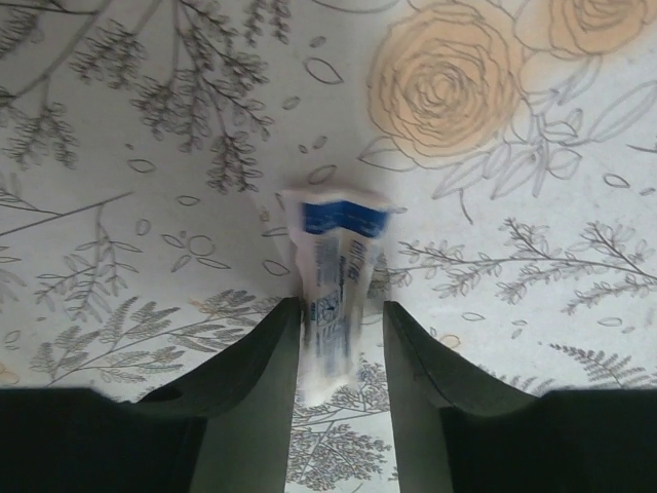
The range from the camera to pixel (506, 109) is eleven centimetres.
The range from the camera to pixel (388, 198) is thirteen centimetres.
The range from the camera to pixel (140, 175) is thirteen centimetres.
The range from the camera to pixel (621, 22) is ten centimetres.
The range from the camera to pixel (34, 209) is thirteen centimetres.
